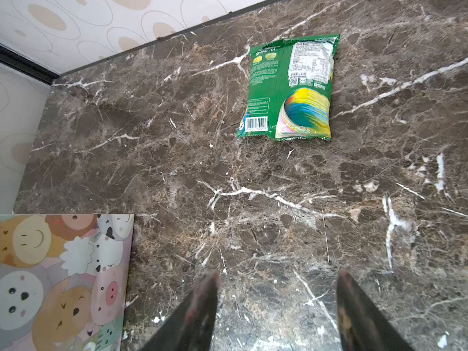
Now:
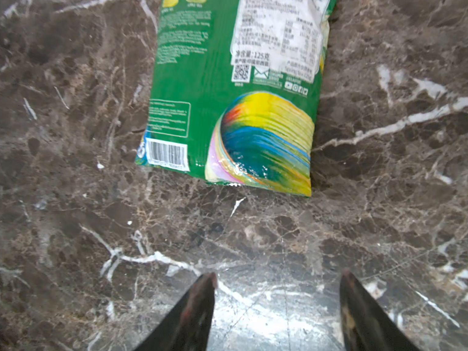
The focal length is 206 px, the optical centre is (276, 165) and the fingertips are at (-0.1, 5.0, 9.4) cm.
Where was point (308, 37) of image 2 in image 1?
[323, 64]
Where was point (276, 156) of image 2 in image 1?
[311, 115]
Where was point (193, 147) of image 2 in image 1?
[270, 117]
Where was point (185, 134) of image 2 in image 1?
[266, 111]
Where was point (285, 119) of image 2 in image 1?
[315, 98]
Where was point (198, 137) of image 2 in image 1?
[273, 111]
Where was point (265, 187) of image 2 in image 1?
[306, 132]
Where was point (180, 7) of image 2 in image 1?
[263, 61]
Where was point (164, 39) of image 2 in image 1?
[255, 74]
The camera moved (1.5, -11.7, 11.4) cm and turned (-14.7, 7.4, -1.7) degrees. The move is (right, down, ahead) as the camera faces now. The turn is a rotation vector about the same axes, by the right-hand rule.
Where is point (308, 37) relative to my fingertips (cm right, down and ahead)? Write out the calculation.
Same point in image 1: (323, 64)
Lens distortion: small, but non-square pixels can throw off triangulation
Depth by eye ≈ 12.9 cm
Right of the camera ≈ 2.0 cm
Down from the camera ≈ -7.5 cm
From the fingertips = (right, down, depth) − fingertips = (2.0, -7.5, 12.9) − (-0.1, 5.0, 9.4) = (2.1, -12.5, 3.5) cm
Is that point where the fingertips would close? no
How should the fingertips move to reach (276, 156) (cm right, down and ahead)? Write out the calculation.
Same point in image 1: (311, 115)
Lens distortion: small
With the camera's turn undone = (311, 115) rotated by (14.7, -7.4, 1.7) degrees = (289, 56)
Parallax in y = 56 − 156 = -100 px
Pixels from centre = 56 − 165 = -109 px
Depth = (focal length × move down − pixels from centre × move ahead) / parallax = (206 × (-11.7) − (-109) × 11.4) / (-100) = (-2410.2 − (-1242.6)) / (-100) = -1167.6 / (-100) = 11.7 cm
Right of the camera = (x − centre x) × depth / focal length = (276 − 276) × 11.7 / 206 = 0.0 cm
Down from the camera = (y − centre y) × depth / focal length = (156 − 165) × 11.7 / 206 = -0.5 cm
From the fingertips = (right, down, depth) − fingertips = (0.0, -0.5, 11.7) − (-0.1, 5.0, 9.4) = (0.1, -5.5, 2.3) cm
Is that point where the fingertips would close? no
